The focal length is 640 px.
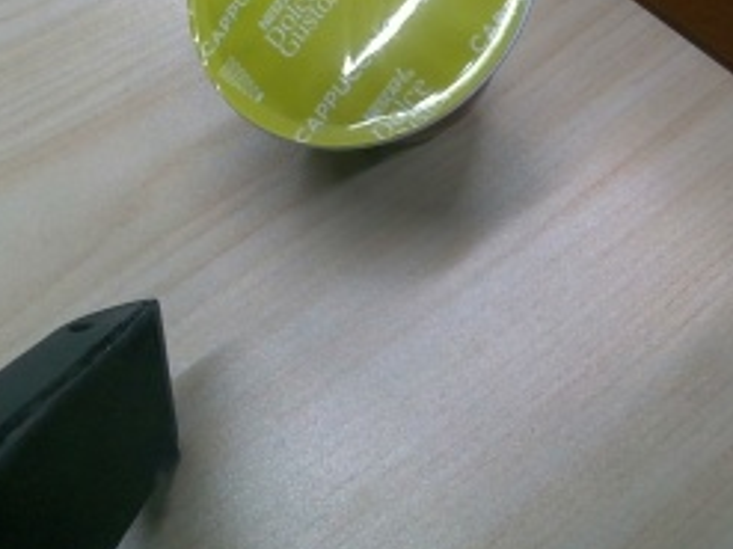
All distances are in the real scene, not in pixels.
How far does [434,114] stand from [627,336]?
0.159 ft

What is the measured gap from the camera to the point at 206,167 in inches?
4.88

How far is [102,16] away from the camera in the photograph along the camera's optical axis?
0.144 m

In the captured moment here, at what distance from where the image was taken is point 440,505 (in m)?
0.093

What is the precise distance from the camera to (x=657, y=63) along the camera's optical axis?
129mm

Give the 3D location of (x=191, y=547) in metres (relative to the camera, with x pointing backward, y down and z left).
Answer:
(-0.093, 0.039, 0.025)

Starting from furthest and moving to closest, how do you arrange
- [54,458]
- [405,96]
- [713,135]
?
[713,135]
[405,96]
[54,458]

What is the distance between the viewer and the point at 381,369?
0.339 feet

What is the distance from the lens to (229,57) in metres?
0.099

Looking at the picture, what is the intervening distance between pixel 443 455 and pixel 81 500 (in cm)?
5.0

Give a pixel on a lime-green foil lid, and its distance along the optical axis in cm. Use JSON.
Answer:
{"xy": [363, 25], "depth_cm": 9.2}

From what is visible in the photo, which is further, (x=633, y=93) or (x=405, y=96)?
(x=633, y=93)

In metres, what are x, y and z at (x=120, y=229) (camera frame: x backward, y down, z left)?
(-0.119, -0.008, 0.044)

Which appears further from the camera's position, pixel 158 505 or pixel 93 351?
pixel 158 505

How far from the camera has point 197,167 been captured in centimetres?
12.4

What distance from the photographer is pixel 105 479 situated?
0.072 metres

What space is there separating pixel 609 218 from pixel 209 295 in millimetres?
72

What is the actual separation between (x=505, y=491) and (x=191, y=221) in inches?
2.81
